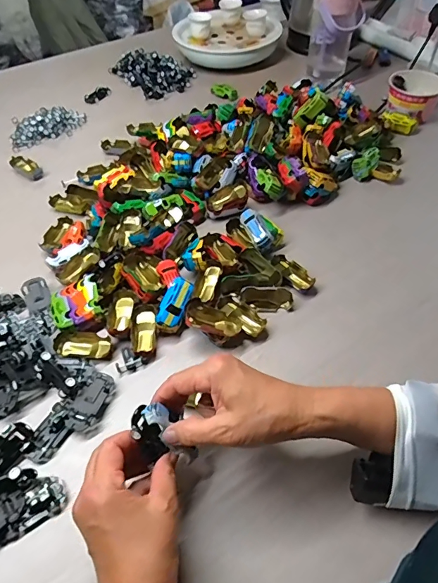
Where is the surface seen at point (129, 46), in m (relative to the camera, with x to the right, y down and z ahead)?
(-0.214, -0.587, 0.985)

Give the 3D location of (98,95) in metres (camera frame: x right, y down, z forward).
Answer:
(-0.260, -0.424, 0.893)

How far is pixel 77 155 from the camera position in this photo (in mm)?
766

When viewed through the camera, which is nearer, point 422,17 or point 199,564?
point 199,564

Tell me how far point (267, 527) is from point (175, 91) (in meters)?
0.849

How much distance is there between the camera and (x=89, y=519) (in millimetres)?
307

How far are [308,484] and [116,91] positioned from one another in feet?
2.829

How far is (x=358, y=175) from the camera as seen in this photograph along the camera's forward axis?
67.8 centimetres

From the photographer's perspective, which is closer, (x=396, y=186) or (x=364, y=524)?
(x=364, y=524)

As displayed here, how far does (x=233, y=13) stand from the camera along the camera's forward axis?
0.980 metres

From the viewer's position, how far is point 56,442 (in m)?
0.428

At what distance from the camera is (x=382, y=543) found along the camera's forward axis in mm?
360

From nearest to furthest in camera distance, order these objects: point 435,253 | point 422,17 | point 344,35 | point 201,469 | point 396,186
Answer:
1. point 201,469
2. point 435,253
3. point 396,186
4. point 344,35
5. point 422,17

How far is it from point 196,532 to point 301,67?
0.869 meters

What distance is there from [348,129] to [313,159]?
0.108 meters

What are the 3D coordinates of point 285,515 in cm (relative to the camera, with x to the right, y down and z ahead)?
(6.0, 20.4, 38.2)

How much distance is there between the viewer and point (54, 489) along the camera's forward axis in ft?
1.307

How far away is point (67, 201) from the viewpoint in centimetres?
66.8

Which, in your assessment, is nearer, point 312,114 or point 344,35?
point 312,114

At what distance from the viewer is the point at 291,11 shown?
1.001m

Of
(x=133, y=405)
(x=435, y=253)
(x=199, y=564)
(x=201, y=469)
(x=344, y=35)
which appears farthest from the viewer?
(x=344, y=35)

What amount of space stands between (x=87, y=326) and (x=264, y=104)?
495mm

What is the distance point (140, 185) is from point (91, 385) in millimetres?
329
